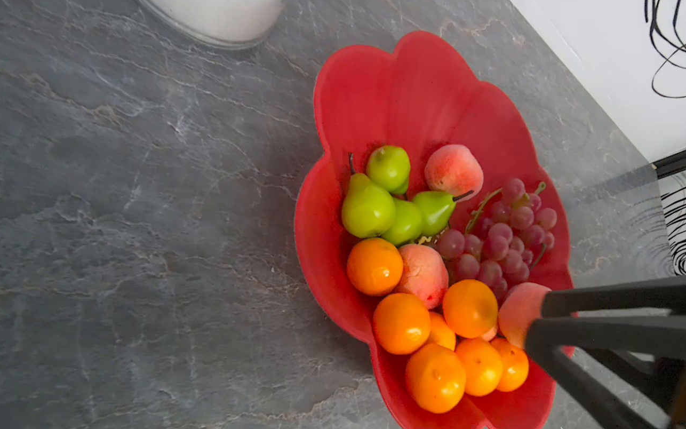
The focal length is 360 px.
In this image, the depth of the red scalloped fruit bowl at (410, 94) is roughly 26 centimeters.
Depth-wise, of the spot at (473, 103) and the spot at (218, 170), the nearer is the spot at (218, 170).
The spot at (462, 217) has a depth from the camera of 29 centimeters.
